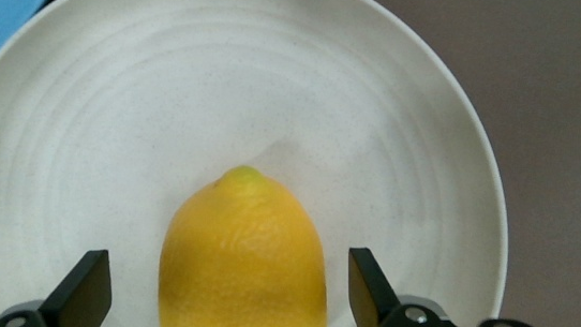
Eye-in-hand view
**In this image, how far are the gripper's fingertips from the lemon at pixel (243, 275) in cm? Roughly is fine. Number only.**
3

